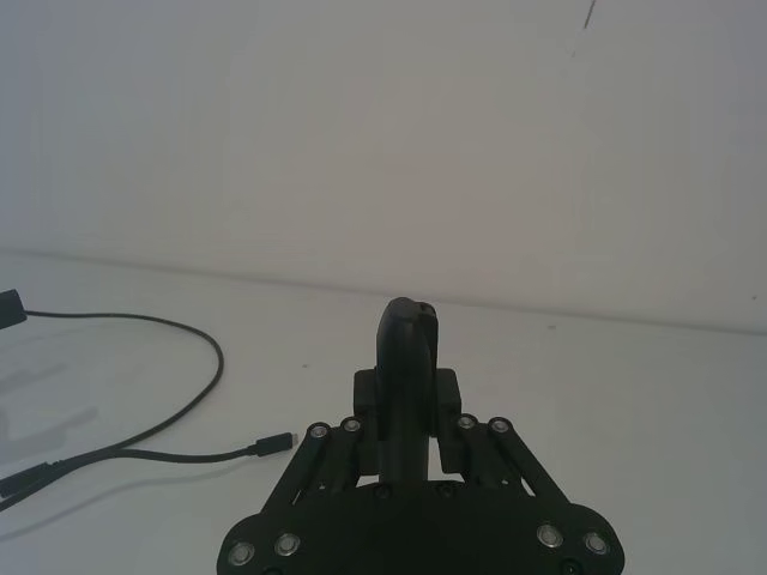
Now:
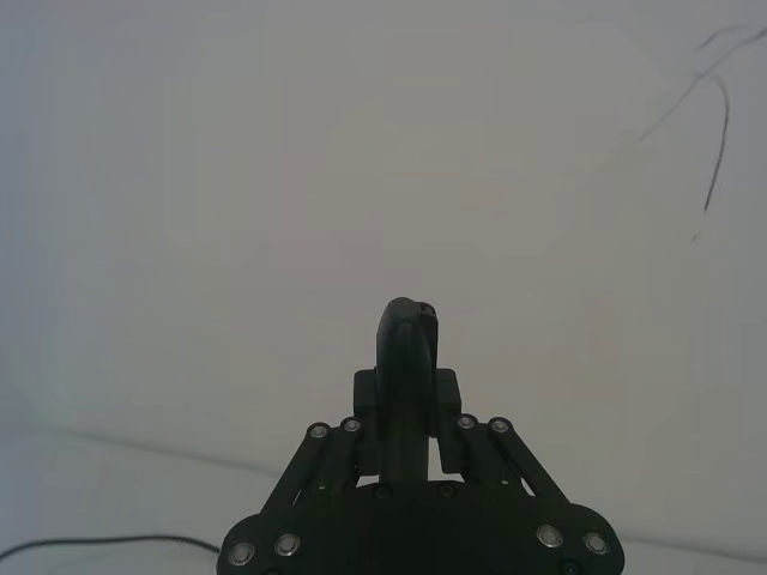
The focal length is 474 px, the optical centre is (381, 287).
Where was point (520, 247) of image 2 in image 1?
[440, 40]
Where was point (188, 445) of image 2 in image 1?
[144, 235]
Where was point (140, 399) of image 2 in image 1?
[95, 191]
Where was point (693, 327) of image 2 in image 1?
[573, 120]
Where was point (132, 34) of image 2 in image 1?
out of view
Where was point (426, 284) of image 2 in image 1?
[357, 74]
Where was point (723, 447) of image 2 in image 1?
[585, 224]
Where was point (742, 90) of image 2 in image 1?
out of view
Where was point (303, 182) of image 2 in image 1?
out of view
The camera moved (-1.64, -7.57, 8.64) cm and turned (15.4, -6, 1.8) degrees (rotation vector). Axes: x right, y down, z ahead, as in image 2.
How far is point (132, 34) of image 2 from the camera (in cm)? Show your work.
Same point in image 1: out of view, so can't triangulate
Depth by eye: about 40.3 cm
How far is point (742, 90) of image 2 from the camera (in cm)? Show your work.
Same point in image 1: out of view, so can't triangulate
Depth by eye: about 31.1 cm
